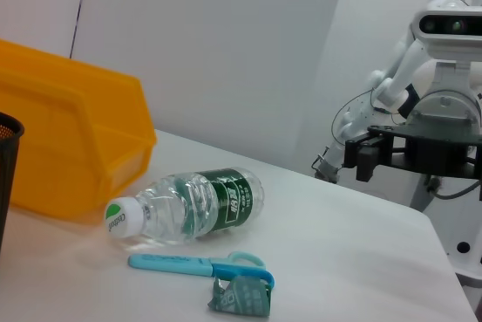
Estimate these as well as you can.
Operator: Hey, how wide's the bottle cap?
Robot: About 3.3 cm, judging by the image.
